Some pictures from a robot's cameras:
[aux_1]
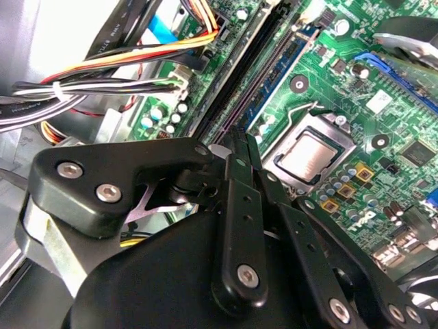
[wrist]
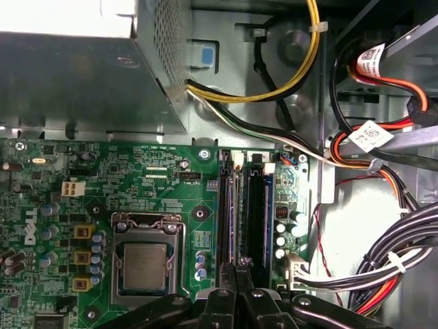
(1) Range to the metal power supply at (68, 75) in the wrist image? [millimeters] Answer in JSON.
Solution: {"estimate_mm": 83}
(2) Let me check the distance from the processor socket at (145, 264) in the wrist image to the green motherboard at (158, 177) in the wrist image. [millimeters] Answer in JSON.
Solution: {"estimate_mm": 62}
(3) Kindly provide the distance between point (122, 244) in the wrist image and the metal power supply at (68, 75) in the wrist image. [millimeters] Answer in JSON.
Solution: {"estimate_mm": 138}
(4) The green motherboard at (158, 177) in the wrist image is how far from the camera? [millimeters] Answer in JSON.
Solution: {"estimate_mm": 199}
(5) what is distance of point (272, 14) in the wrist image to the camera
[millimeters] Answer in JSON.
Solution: {"estimate_mm": 214}
